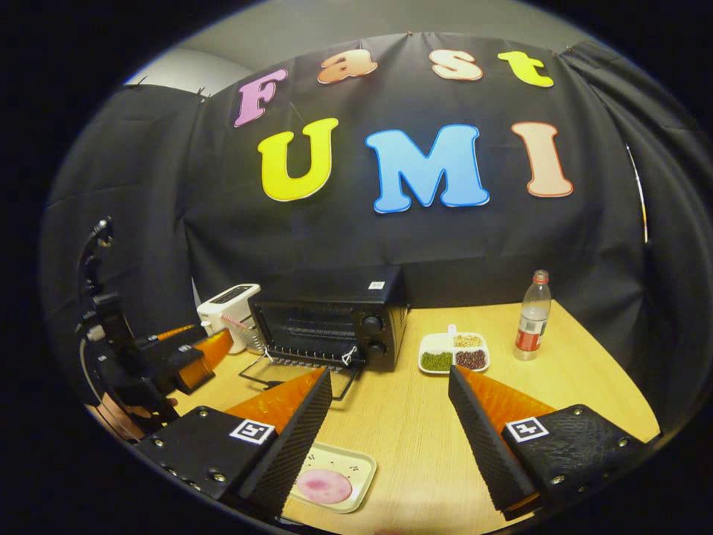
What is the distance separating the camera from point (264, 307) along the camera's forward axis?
503 millimetres

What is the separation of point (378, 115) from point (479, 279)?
65.5 centimetres

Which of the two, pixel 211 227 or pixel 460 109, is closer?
pixel 460 109

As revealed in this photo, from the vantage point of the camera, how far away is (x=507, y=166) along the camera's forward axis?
20.52 inches

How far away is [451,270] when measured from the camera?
64.3cm

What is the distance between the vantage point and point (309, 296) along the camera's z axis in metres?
0.495

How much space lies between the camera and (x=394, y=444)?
261mm

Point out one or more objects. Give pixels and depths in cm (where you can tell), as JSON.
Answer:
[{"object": "plastic bottle", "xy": [532, 316], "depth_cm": 34.8}, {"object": "oven", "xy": [331, 323]}, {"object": "round wooden table", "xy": [417, 431], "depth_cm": 28.1}, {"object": "pink round slice", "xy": [324, 487]}, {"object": "small cream tray", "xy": [357, 467]}]

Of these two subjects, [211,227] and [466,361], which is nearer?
[466,361]

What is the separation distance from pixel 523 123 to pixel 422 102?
327 mm

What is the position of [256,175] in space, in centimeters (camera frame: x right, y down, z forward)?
(-37.9, -38.0, 76.6)

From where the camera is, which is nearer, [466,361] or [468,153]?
[466,361]

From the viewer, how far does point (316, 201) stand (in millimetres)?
716

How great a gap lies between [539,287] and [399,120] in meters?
0.642

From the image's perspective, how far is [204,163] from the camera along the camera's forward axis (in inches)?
32.88

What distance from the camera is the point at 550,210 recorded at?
19.92 inches

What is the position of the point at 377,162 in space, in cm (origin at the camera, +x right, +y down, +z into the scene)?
(5.3, -35.0, 63.4)

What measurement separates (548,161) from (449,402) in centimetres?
77.2
